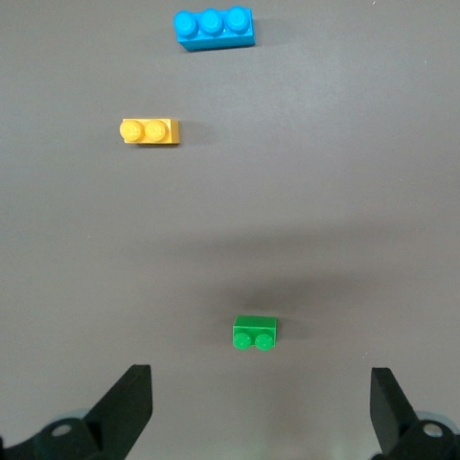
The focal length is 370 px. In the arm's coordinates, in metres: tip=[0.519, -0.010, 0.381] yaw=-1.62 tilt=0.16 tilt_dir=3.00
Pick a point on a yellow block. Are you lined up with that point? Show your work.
Yellow block: pixel (149, 130)
Where the gripper would land: (283, 211)
Gap right in the picture ≈ -0.167 m
Gap up in the picture ≈ 0.116 m
Picture right, in the arm's axes = (cos(yaw), sin(yaw)) = (cos(-1.62), sin(-1.62)) = (-0.049, -0.999)
Picture up, in the arm's axes = (-sin(yaw), cos(yaw)) = (0.999, -0.049)
Move = gap right × picture right + gap up × picture up = -0.167 × (-0.049, -0.999) + 0.116 × (0.999, -0.049) = (0.124, 0.161) m
Goal = tip + move = (0.519, -0.010) + (0.124, 0.161) = (0.643, 0.151) m
Length of the move = √(0.124² + 0.161²) = 0.203 m
Lined up (within 0.02 m)? 0.203 ≥ 0.02, so no
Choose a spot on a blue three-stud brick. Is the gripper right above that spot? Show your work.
Blue three-stud brick: pixel (214, 28)
Where the gripper would land: (283, 211)
Gap right in the picture ≈ -0.076 m
Gap up in the picture ≈ 0.232 m
Picture right, in the arm's axes = (cos(yaw), sin(yaw)) = (cos(-1.62), sin(-1.62)) = (-0.049, -0.999)
Picture up, in the arm's axes = (-sin(yaw), cos(yaw)) = (0.999, -0.049)
Move = gap right × picture right + gap up × picture up = -0.076 × (-0.049, -0.999) + 0.232 × (0.999, -0.049) = (0.235, 0.065) m
Goal = tip + move = (0.519, -0.010) + (0.235, 0.065) = (0.754, 0.055) m
Length of the move = √(0.235² + 0.065²) = 0.244 m
Lined up (within 0.02 m)? 0.244 ≥ 0.02, so no
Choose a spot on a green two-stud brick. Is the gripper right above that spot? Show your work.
Green two-stud brick: pixel (254, 333)
Where the gripper would land: (283, 211)
Gap right in the picture ≈ -0.044 m
Gap up in the picture ≈ -0.170 m
Picture right, in the arm's axes = (cos(yaw), sin(yaw)) = (cos(-1.62), sin(-1.62)) = (-0.049, -0.999)
Picture up, in the arm's axes = (-sin(yaw), cos(yaw)) = (0.999, -0.049)
Move = gap right × picture right + gap up × picture up = -0.044 × (-0.049, -0.999) + (-0.170) × (0.999, -0.049) = (-0.168, 0.052) m
Goal = tip + move = (0.519, -0.010) + (-0.168, 0.052) = (0.351, 0.042) m
Length of the move = √((-0.168)² + 0.052²) = 0.176 m
Lined up (within 0.02 m)? 0.176 ≥ 0.02, so no
